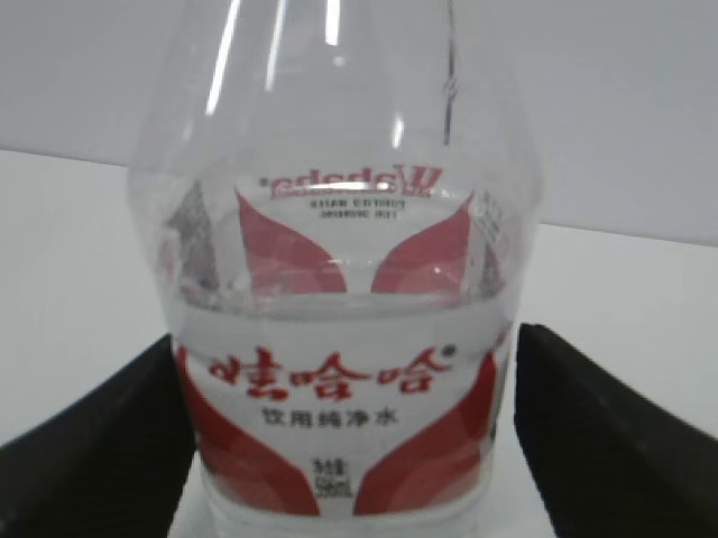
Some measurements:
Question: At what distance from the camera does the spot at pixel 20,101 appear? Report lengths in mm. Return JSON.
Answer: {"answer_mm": 436}

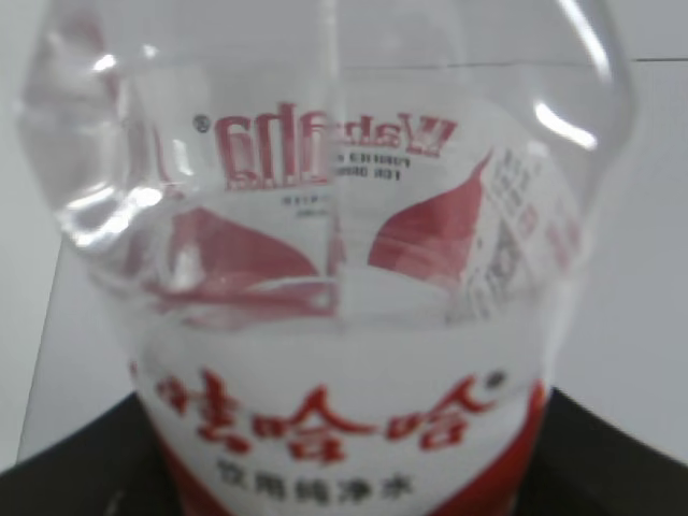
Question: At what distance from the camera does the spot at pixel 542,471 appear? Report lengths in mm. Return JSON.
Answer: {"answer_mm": 65}

